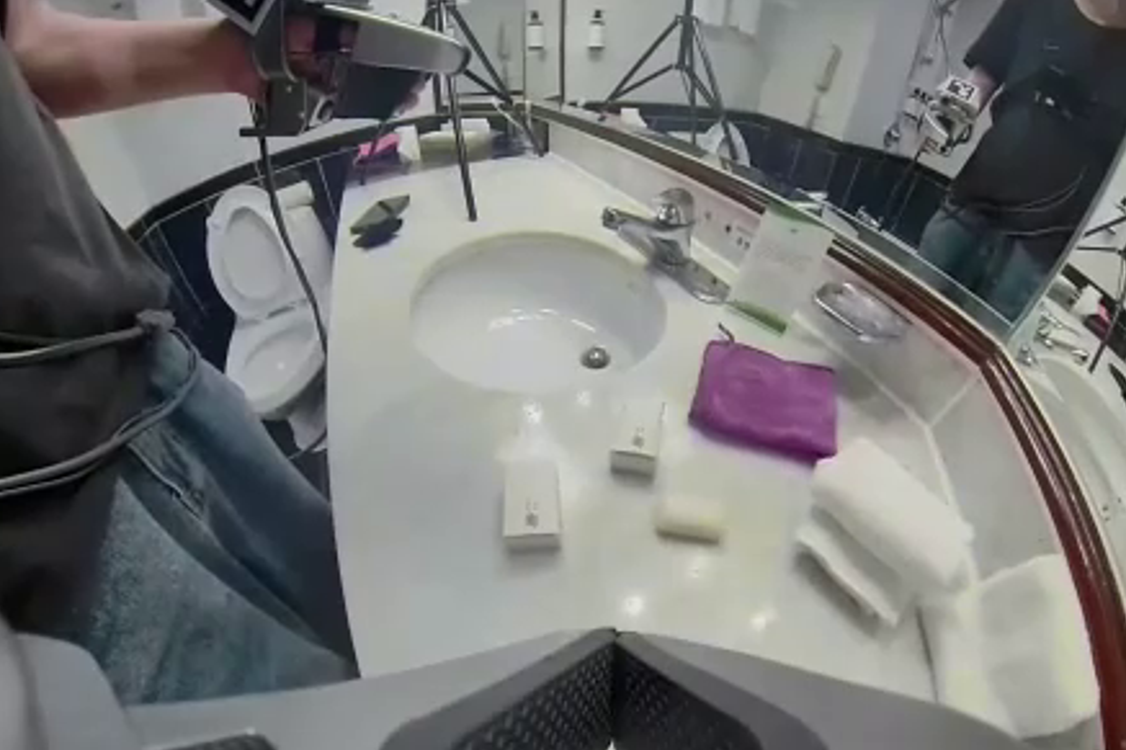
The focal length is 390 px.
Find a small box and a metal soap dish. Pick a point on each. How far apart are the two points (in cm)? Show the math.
Small box: pixel (635, 452), depth: about 31.8 cm
Metal soap dish: pixel (859, 310), depth: about 40.0 cm
Offset in the image plane: about 30.9 cm
Depth offset = 40.0 - 31.8 = 8.2 cm
Straight-line distance = sqrt(offset in the image plane^2 + depth offset^2) = sqrt(30.9^2 + 8.2^2) = 32.0 cm
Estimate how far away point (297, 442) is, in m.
1.068
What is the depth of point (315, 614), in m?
0.364
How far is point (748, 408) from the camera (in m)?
0.380
